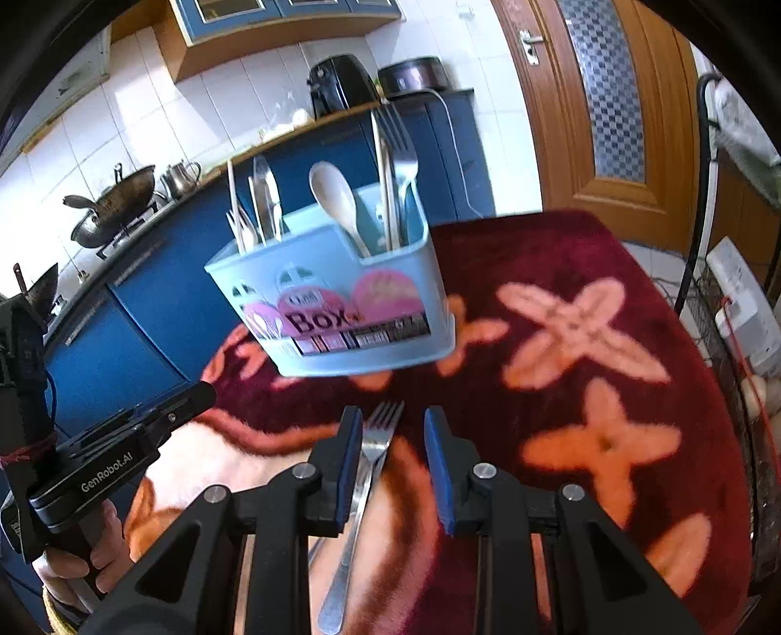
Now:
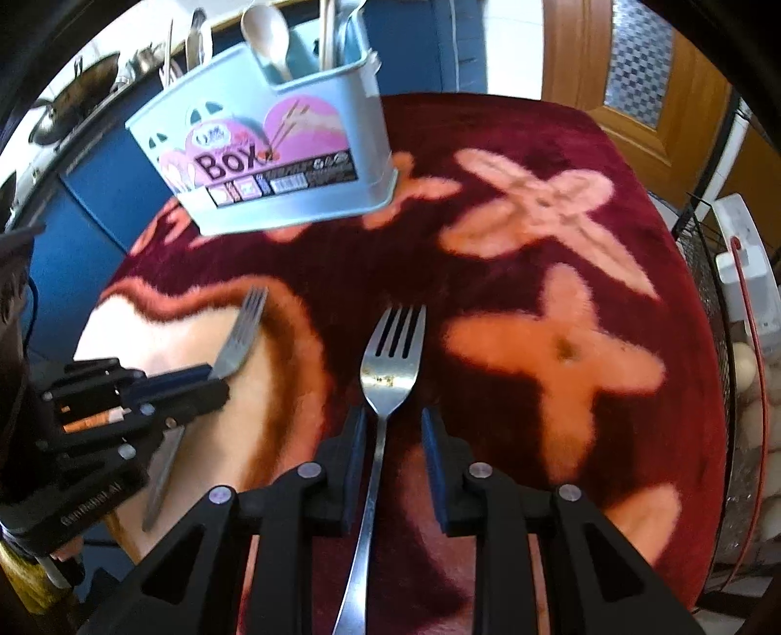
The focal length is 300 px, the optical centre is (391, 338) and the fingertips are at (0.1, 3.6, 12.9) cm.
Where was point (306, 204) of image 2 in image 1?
[388, 355]
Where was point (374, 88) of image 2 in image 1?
[433, 251]
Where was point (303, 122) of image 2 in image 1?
[387, 292]
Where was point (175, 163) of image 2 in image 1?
[262, 314]
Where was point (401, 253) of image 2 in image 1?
[476, 395]
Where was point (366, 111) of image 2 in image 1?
[434, 277]
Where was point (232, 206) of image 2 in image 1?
[317, 355]
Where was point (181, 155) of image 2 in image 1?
[269, 308]
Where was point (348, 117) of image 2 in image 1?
[423, 286]
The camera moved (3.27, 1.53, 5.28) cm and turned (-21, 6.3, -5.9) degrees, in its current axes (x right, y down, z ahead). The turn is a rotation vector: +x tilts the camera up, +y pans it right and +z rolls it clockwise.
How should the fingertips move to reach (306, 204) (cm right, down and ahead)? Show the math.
Match in image 1: (388, 355)
Lens distortion: too large to triangulate
Estimated depth ≈ 19.2 cm
Right of the camera ≈ -6.1 cm
Down from the camera ≈ -9.5 cm
From the fingertips = (right, down, depth) − fingertips = (-6.1, -9.5, 19.2) − (0.1, 3.6, 12.9) = (-6.2, -13.1, 6.3) cm
Is that point where the fingertips would close? no
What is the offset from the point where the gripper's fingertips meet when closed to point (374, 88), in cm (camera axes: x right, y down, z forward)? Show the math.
Match in image 1: (433, 251)
Lens distortion: too large to triangulate
Estimated depth ≈ 14.4 cm
Right of the camera ≈ -1.1 cm
Down from the camera ≈ -16.3 cm
From the fingertips = (right, down, depth) − fingertips = (-1.1, -16.3, 14.4) − (0.1, 3.6, 12.9) = (-1.2, -19.9, 1.5) cm
Is that point where the fingertips would close? no
